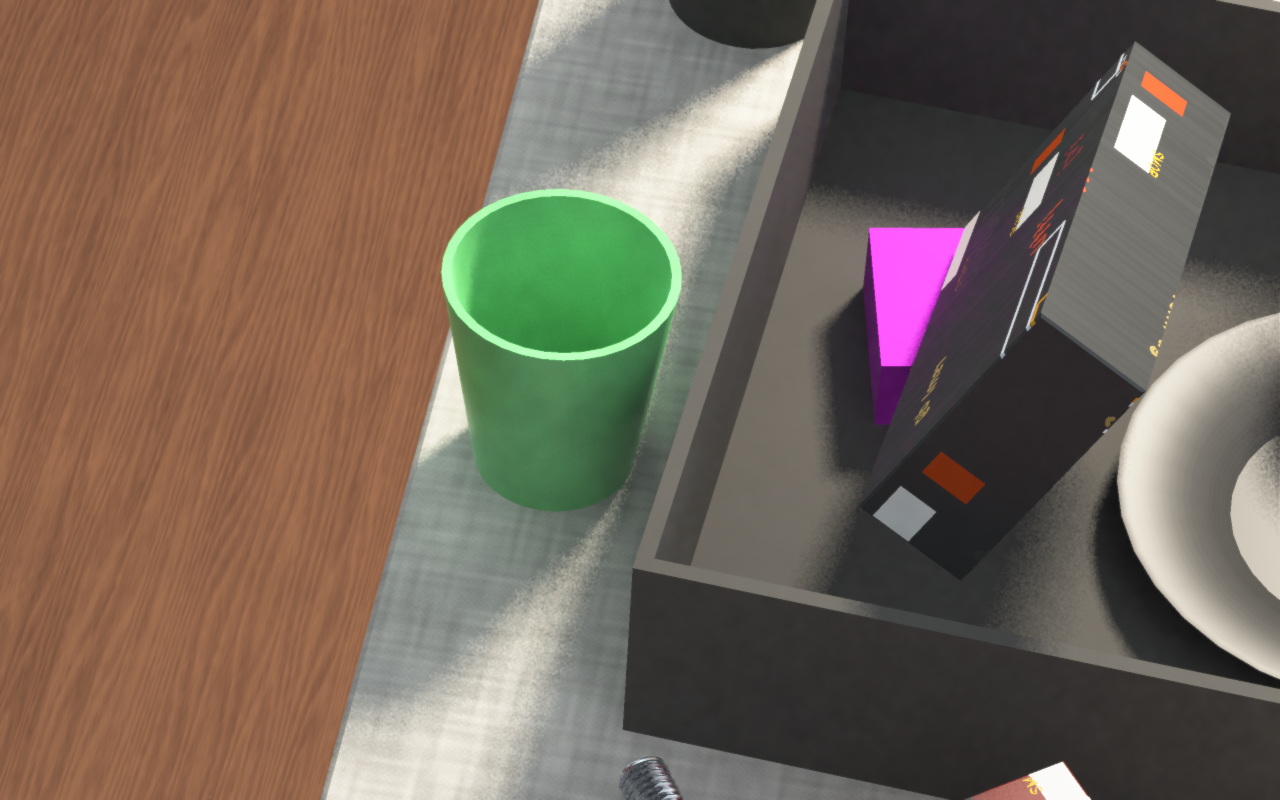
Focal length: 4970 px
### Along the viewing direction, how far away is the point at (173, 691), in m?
2.67 m or so.

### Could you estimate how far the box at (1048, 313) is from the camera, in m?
About 1.43 m from the camera.

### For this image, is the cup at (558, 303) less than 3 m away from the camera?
Yes

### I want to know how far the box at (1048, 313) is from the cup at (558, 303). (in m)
It's about 0.21 m.

